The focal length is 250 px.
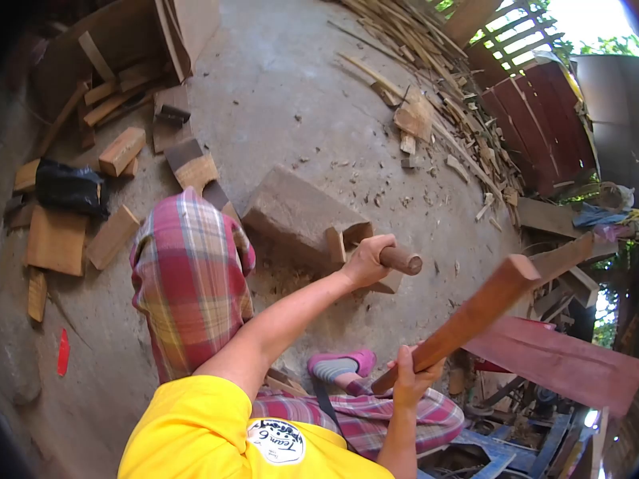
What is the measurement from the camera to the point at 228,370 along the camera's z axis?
21.6 cm

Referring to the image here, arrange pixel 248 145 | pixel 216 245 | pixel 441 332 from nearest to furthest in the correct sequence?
pixel 216 245, pixel 441 332, pixel 248 145

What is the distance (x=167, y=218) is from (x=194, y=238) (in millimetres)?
31

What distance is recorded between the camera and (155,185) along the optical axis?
0.550 m

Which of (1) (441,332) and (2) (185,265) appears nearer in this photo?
(2) (185,265)

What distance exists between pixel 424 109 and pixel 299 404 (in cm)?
126.6

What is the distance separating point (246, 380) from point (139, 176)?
611mm

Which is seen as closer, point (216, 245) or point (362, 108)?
point (216, 245)

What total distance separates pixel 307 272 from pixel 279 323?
39.0 centimetres

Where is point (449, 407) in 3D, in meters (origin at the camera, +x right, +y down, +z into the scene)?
(0.280, 0.366, 0.381)

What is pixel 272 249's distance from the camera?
68.5 centimetres

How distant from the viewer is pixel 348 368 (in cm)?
64.0

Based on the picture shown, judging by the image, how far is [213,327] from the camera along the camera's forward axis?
0.221 m

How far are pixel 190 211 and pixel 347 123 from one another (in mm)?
792

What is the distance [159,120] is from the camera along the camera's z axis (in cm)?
52.5

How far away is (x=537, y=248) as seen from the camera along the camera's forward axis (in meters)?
1.775

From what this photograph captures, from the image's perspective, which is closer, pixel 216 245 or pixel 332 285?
pixel 216 245

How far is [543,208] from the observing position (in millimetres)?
1379

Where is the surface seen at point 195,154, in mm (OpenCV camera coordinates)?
(-333, -229, 569)

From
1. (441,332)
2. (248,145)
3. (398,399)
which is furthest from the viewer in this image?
(248,145)

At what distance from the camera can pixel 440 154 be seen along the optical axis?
43.42 inches

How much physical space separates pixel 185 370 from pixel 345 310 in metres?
0.605

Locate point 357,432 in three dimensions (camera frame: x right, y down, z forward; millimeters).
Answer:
(71, 381, 366)
